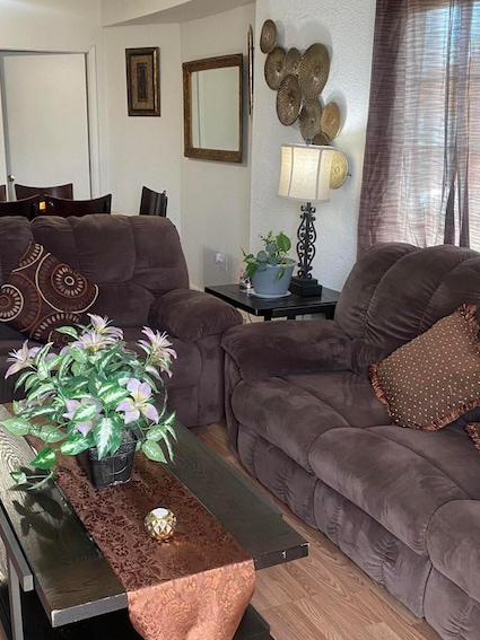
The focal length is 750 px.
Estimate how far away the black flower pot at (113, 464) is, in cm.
198.3
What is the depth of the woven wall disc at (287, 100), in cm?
404.7
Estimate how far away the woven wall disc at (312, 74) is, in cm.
382.5
